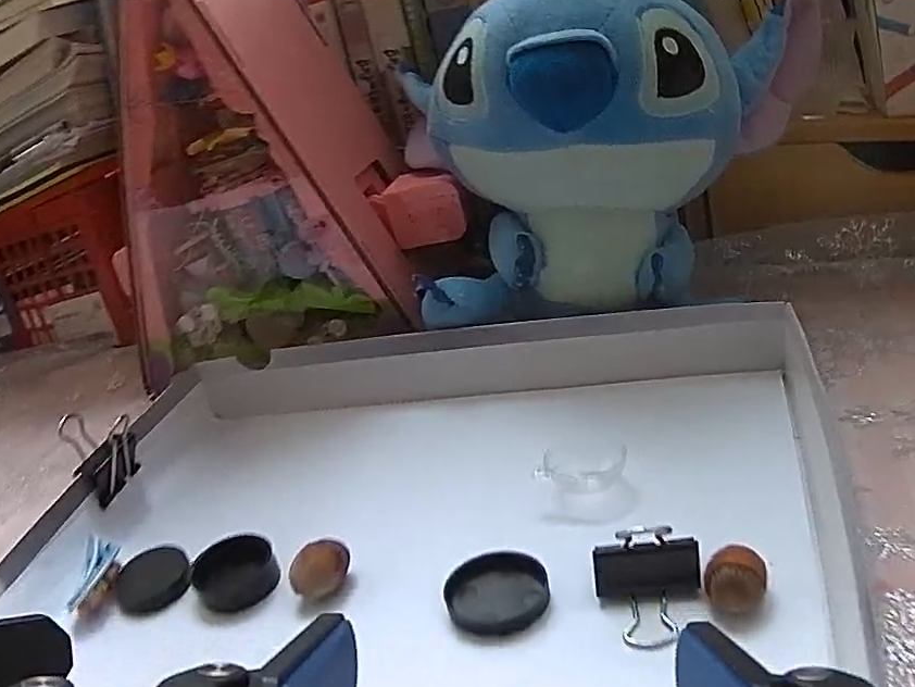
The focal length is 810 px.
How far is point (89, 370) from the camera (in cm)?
50.8
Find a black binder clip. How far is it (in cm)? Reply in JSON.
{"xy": [646, 572], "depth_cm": 24.2}
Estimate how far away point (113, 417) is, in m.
0.440
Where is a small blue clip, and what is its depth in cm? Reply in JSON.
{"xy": [97, 572], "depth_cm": 28.2}
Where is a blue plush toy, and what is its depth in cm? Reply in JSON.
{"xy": [573, 126], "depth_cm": 32.3}
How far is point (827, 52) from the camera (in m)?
0.423
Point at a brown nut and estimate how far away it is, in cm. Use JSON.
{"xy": [320, 569], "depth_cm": 26.6}
